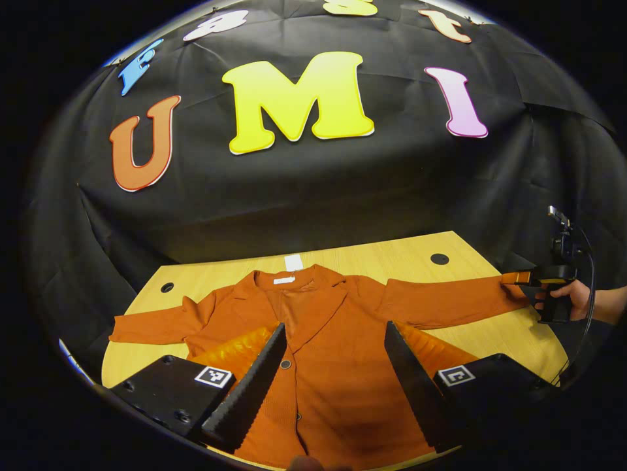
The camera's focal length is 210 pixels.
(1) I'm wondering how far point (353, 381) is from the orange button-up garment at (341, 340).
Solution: Best guess: 9 centimetres.
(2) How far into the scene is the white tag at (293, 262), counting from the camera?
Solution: Maybe 60 centimetres.
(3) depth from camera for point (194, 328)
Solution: The depth is 39 centimetres.
